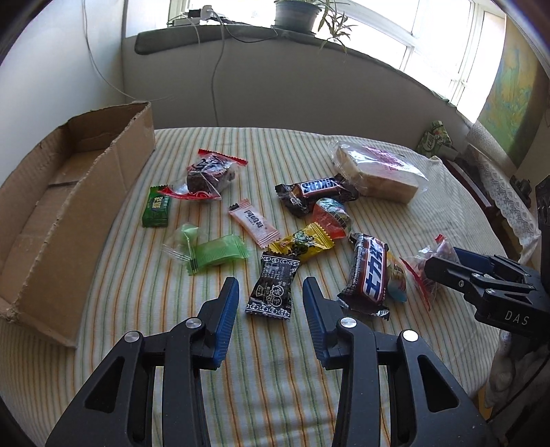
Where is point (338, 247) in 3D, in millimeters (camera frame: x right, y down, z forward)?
(58, 16, 176)

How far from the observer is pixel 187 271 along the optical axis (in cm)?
13.8

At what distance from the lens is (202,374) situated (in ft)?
0.311

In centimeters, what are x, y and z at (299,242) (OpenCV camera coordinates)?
(2.1, 1.0, 15.8)

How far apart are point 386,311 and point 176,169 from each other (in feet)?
0.766

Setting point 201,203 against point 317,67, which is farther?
point 317,67

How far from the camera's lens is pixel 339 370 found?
0.107 metres

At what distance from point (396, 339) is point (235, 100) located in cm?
64.6

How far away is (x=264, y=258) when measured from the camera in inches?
5.96

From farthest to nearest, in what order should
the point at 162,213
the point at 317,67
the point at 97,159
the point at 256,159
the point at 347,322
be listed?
the point at 317,67 > the point at 256,159 > the point at 162,213 > the point at 97,159 > the point at 347,322

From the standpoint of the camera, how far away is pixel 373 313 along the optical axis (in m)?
0.123

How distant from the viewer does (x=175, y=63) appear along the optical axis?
0.406m

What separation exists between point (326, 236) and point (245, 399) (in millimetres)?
131

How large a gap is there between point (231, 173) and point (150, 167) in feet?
0.329

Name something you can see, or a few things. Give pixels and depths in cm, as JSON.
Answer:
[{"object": "box", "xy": [109, 189], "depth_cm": 13.2}, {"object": "Snickers", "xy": [316, 189], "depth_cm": 19.1}]

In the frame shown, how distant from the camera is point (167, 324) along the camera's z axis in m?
0.109

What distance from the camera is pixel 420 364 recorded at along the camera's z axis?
0.048m

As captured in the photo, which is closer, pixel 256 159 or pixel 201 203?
pixel 201 203
